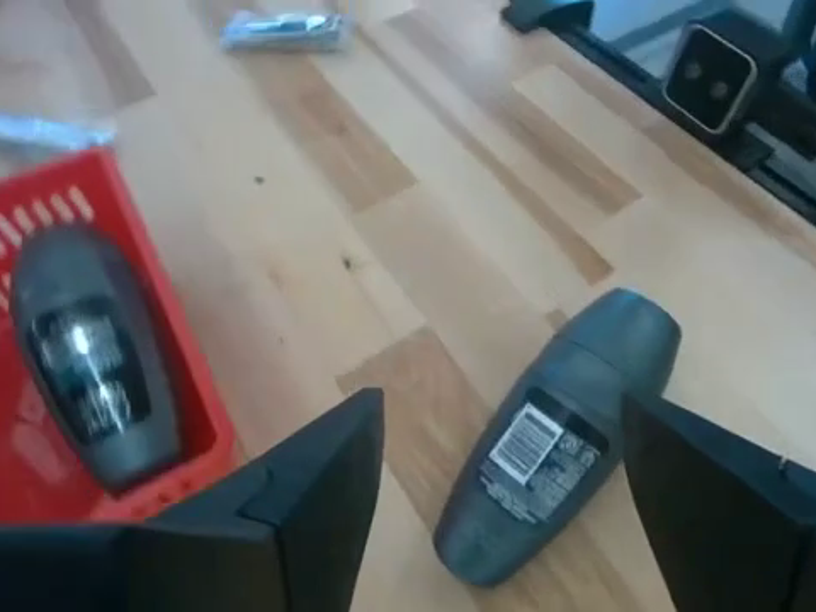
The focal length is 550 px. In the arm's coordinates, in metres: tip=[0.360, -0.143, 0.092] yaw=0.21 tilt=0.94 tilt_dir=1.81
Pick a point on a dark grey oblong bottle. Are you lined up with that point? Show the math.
Dark grey oblong bottle: pixel (546, 456)
Spot straight below the gripper: (506, 511)
Error right in the image ≈ 0.014 m
Error up in the image ≈ 0.016 m
Image right, in the arm's axes = (cos(yaw), sin(yaw)) = (cos(0.21), sin(0.21)) = (0.978, 0.208)
Image up, in the arm's axes = (-sin(yaw), cos(yaw)) = (-0.208, 0.978)
Move = error right · image right + error up · image up = 0.014 · (0.978, 0.208) + 0.016 · (-0.208, 0.978) = (0.010, 0.019) m
Goal = tip + move = (0.360, -0.143) + (0.010, 0.019) = (0.370, -0.124) m
Distance to move = √(0.010² + 0.019²) = 0.021 m
Lined up (within 0.02 m)? 0.021 ≥ 0.02, so no
